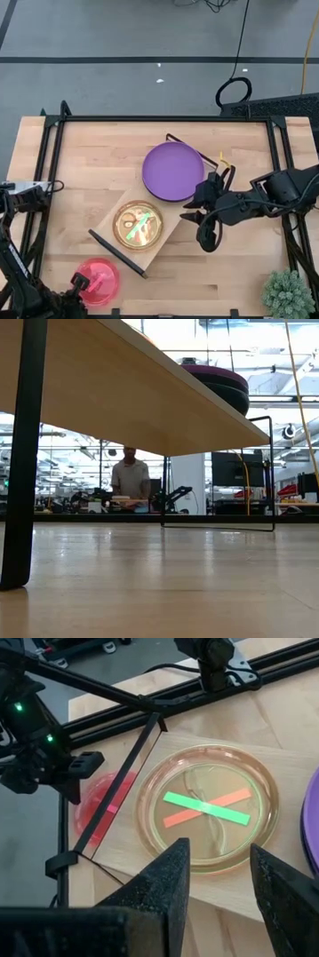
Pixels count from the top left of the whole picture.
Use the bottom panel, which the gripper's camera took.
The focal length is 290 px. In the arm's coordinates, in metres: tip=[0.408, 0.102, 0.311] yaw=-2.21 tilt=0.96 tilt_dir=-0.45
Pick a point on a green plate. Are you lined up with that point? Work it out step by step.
Green plate: pixel (207, 808)
Going straight down, the gripper lands at: (260, 942)
Gap right in the picture ≈ -0.033 m
Gap up in the picture ≈ 0.115 m
Picture right, in the arm's axes = (cos(yaw), sin(yaw)) = (cos(-2.21), sin(-2.21)) = (-0.597, -0.803)
Picture up, in the arm's axes = (-sin(yaw), cos(yaw)) = (0.803, -0.597)
Move = gap right × picture right + gap up × picture up = -0.033 × (-0.597, -0.803) + 0.115 × (0.803, -0.597) = (0.112, -0.042) m
New position = tip + move = (0.408, 0.102) + (0.112, -0.042) = (0.520, 0.060) m
Length of the move = √(0.112² + (-0.042)²) = 0.120 m
Lined up (within 0.02 m)? 0.120 ≥ 0.02, so no
